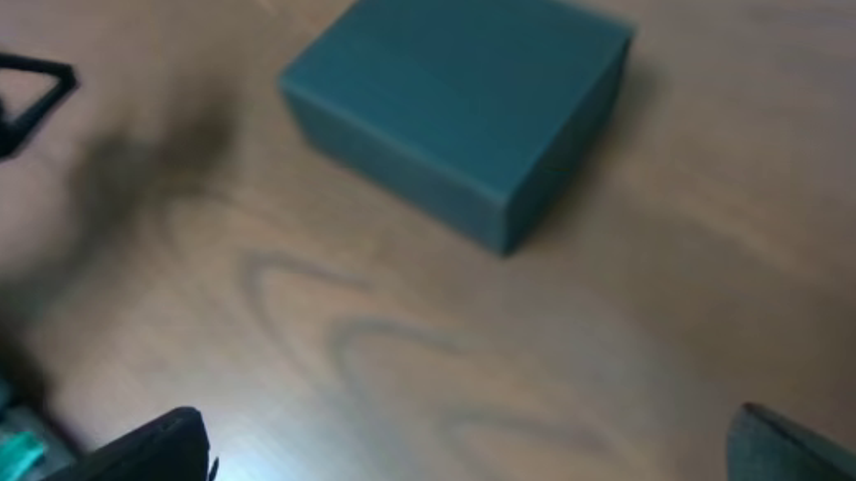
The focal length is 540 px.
I'm teleoperating. How do I nudge the gripper in its own frame to get to the box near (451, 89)? [cm] Roughly is fine.
Answer: left: 1, up: 2, forward: 31
